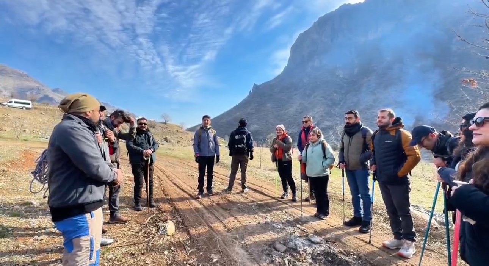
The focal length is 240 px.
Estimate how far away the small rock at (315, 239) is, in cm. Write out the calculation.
Edge pixels: (307, 236), (322, 242)
Physical size ≈ 26.1 cm
Size in pixels = sqrt((322 - 307)^2 + (242 - 236)^2) = 16 px
Distance from the camera = focal length * physical size / size in pixels = 240 * 26.1 / 16 = 391.5 cm
